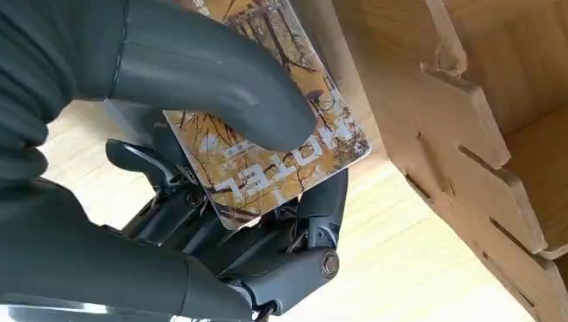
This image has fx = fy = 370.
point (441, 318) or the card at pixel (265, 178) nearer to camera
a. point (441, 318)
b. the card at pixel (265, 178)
b
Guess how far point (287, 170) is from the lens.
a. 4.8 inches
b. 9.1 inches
a
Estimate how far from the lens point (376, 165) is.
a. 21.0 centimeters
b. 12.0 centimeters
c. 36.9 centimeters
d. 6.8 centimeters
a
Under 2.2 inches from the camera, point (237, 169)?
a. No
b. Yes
a
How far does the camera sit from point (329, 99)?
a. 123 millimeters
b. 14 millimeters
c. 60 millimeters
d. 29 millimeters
a
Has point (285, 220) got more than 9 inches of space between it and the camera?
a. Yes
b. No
b
